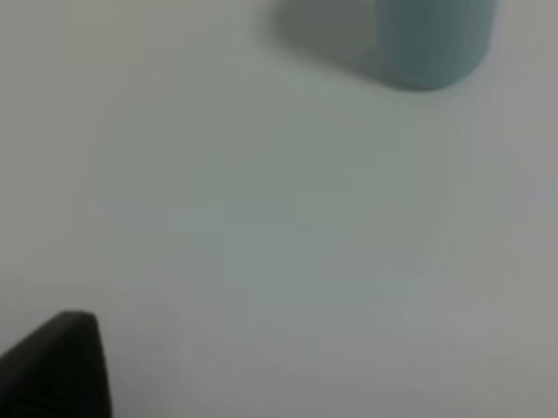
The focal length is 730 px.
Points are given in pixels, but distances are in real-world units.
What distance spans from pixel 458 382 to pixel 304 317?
8.0cm

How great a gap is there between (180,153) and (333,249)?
11.6cm

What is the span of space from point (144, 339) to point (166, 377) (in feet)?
0.082

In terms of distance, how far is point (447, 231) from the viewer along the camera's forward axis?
1.276 feet

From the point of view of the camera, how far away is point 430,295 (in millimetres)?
370

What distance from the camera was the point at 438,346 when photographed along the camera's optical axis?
355 millimetres

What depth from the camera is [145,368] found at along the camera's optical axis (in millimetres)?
370

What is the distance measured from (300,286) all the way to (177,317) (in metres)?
0.065

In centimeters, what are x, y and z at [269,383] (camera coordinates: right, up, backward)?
(-0.5, -8.4, -35.7)

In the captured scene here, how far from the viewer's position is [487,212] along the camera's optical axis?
39.2cm

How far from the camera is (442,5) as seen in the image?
37.3 centimetres

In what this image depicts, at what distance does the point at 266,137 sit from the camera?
440 mm

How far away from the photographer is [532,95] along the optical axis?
431 millimetres

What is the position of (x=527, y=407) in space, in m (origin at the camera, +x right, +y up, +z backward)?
(0.112, -0.089, -0.334)

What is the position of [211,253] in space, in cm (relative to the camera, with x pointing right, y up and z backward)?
(-3.7, -2.4, -40.1)

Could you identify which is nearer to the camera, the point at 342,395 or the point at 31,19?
the point at 342,395

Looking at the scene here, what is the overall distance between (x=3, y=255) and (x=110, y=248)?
61 mm

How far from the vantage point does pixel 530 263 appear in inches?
14.66

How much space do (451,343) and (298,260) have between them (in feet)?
0.294
